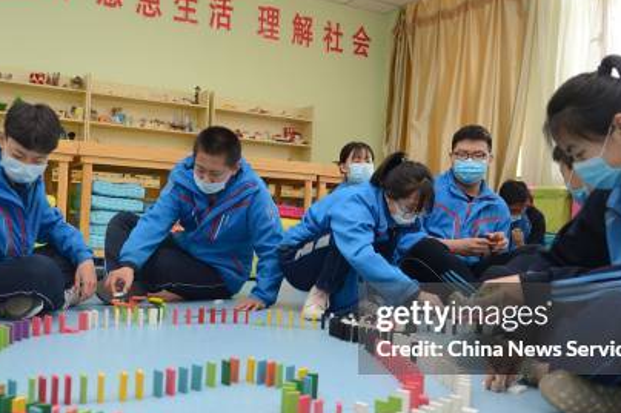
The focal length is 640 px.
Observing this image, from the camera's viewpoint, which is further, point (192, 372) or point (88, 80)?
point (88, 80)

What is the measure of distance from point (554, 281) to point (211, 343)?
107 cm

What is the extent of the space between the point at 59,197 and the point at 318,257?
8.23 ft

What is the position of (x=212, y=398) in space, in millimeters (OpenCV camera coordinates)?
(-233, 458, 1504)

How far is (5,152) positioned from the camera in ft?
7.07

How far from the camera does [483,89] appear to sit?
5.71m

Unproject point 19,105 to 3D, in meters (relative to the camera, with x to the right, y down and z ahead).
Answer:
(-1.01, -0.35, 2.18)

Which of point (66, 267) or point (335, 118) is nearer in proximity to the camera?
point (66, 267)

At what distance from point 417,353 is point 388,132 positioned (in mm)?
5132

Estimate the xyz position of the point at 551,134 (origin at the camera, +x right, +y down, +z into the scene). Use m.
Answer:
(0.60, -0.18, 1.64)

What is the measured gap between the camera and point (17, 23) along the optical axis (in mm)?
5288

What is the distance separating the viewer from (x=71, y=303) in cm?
260

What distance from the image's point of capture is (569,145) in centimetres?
161

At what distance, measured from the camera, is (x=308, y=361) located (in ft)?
6.31

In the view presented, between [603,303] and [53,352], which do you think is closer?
[603,303]

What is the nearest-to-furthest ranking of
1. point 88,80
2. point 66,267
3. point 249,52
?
point 66,267 → point 88,80 → point 249,52

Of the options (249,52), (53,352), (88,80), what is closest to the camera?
(53,352)

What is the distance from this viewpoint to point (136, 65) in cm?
578

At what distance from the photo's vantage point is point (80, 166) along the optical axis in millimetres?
4727

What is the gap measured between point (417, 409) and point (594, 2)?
448 cm

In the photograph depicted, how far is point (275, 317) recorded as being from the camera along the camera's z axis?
261 centimetres

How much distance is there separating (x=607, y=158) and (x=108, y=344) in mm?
1510

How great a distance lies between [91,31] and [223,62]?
1.26 meters
